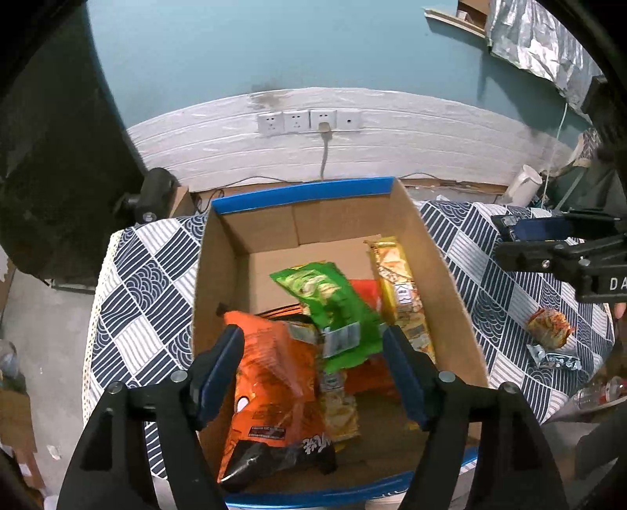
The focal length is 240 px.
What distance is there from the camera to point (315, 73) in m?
0.552

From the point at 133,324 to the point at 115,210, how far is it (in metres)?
0.594

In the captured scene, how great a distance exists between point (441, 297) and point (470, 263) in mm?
172

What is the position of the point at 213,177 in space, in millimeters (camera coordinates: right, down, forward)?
(-392, -348, 860)

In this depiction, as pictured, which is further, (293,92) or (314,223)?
(293,92)

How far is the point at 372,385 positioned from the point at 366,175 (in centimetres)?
85.7

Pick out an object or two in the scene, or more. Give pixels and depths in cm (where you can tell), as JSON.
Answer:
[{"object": "red pack", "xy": [366, 290]}, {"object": "small orange-wrapped snack", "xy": [549, 326]}, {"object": "long yellow pack", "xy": [400, 290], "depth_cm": 24.8}, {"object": "green packet", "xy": [329, 302], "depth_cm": 21.3}, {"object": "orange bag", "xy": [274, 377], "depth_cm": 15.9}, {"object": "silvery wrapper", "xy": [553, 357]}]

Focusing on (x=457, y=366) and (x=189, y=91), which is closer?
(x=457, y=366)

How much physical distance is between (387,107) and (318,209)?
2.031ft

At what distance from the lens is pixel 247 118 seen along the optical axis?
26.22 inches

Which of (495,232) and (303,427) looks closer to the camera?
(303,427)

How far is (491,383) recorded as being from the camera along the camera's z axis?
0.725ft

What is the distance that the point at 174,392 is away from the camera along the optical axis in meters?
0.063

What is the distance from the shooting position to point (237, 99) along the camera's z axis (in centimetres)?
60.2

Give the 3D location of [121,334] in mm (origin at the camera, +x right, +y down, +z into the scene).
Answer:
(-298, 109, 277)

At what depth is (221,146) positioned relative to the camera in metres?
0.749

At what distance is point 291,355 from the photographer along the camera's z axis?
0.579 feet

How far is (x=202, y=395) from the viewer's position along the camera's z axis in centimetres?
6.7
